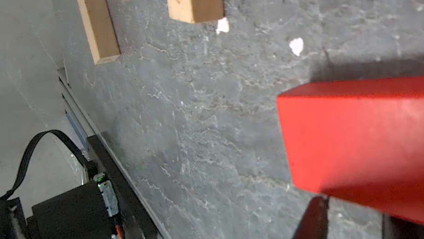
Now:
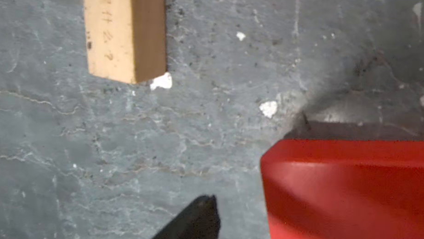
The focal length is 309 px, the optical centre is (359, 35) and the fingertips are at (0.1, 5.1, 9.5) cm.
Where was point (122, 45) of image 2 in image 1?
out of view
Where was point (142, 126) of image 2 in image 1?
[214, 68]
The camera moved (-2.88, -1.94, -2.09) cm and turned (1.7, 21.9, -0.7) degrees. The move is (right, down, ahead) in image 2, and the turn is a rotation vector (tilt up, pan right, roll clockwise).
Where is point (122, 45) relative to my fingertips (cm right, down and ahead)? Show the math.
In image 1: out of view, so can't triangulate
Estimated depth ≈ 11.5 cm
Right of the camera = (x - centre x) * depth / focal length = (122 - 359) * 11.5 / 309 = -8.8 cm
Down from the camera = (y - centre y) * depth / focal length = (45 - 35) * 11.5 / 309 = 0.4 cm
Offset = (right, down, depth) - fingertips = (-8.8, 0.4, 11.5) - (0.1, 5.1, 9.5) = (-8.9, -4.7, 2.0) cm
Would closing now pinch that exact spot? no
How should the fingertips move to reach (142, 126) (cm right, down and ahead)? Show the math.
In image 1: (214, 68)
Lens distortion: small
Without the rotation = (214, 68) rotated by (-1.7, -21.9, 0.7) degrees = (25, 87)
Shift in x = 25 - 142 = -117 px
Pixels from centre = 25 - 359 = -334 px
Depth = (focal length * move right - pixels from centre * move ahead) / shift = (309 * (-2.88) - (-334) * (-2.09)) / (-117) = (-889.92 - 698.06) / (-117) = -1587.98 / (-117) = 13.6 cm
Right of the camera ≈ -9.6 cm
Down from the camera ≈ 3.7 cm
Offset = (right, down, depth) - fingertips = (-9.6, 3.7, 13.6) - (0.1, 5.1, 9.5) = (-9.7, -1.4, 4.1) cm
Would closing now pinch that exact spot? no
